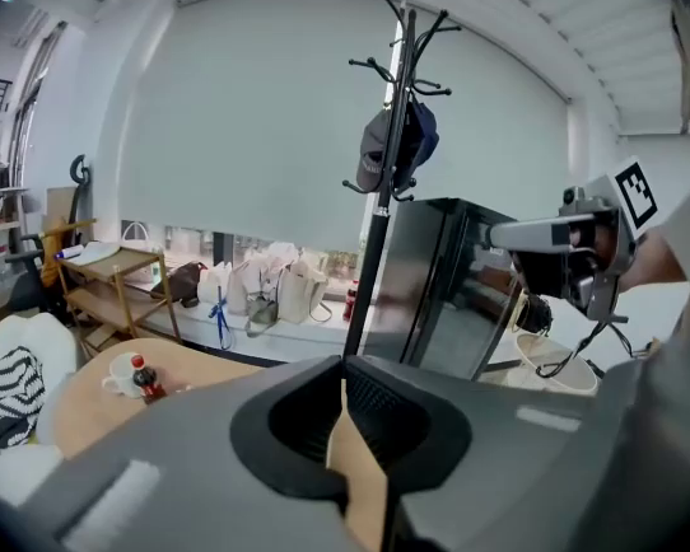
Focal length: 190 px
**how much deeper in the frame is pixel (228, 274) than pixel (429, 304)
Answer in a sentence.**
How much farther pixel (228, 274) is than pixel (429, 304) from the camera: 39.2 cm.

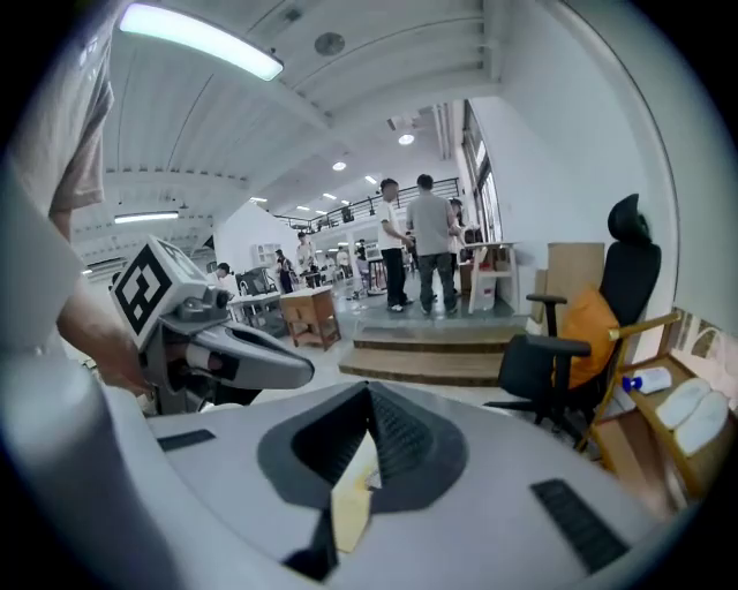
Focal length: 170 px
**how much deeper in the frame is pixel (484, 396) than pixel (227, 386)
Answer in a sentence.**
How much farther pixel (484, 396) is than pixel (227, 386) from the camera: 88.9 cm.

